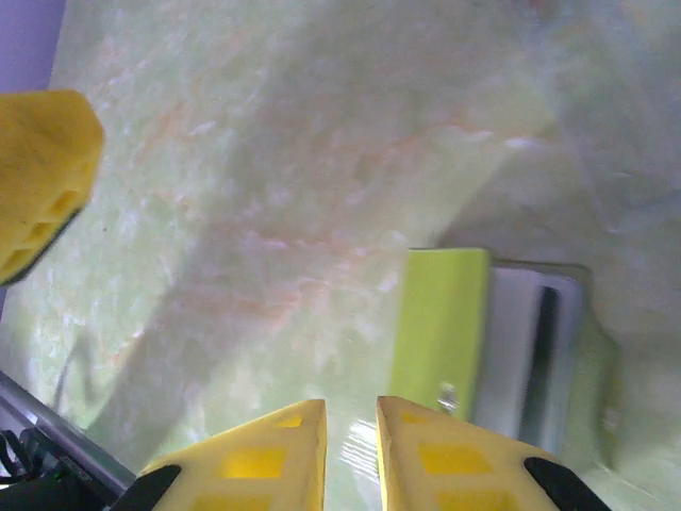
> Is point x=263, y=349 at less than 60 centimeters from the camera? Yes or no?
Yes
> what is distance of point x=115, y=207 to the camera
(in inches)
14.6 inches
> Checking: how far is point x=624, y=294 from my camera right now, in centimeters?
16.5 centimeters
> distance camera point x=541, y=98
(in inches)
7.5 inches
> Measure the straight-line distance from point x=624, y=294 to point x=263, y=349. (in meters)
0.194 meters
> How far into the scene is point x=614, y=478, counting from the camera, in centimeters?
15.9 centimeters
